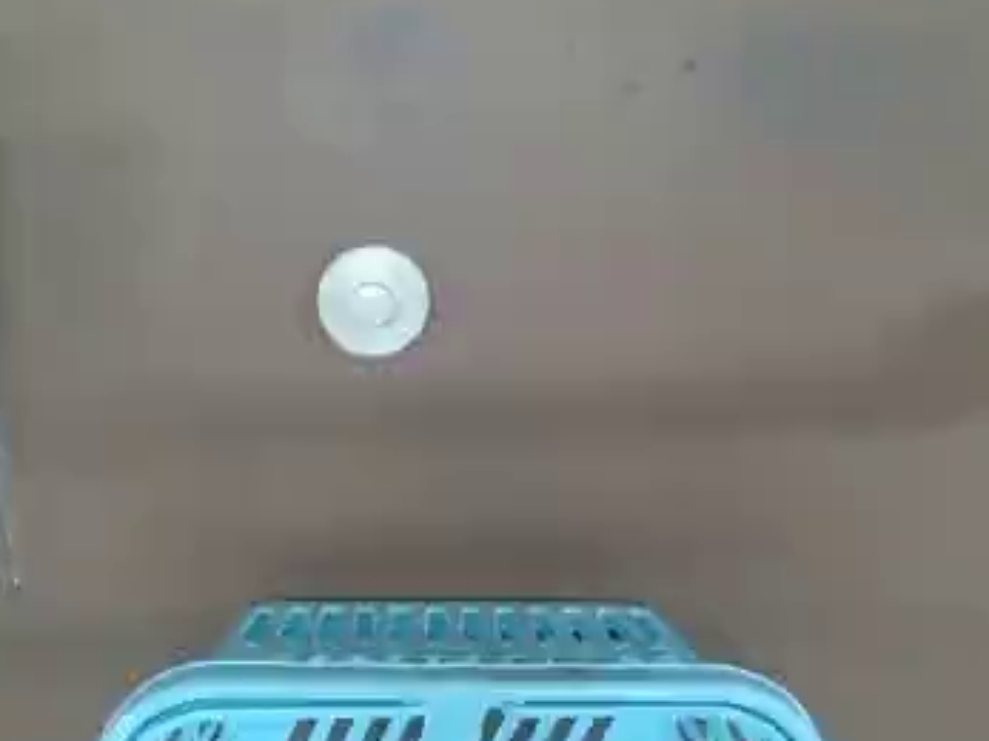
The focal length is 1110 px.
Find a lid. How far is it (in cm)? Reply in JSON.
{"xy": [374, 300], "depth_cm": 59.6}
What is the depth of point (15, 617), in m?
0.634
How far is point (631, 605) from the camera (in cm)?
63.6
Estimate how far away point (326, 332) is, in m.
0.602
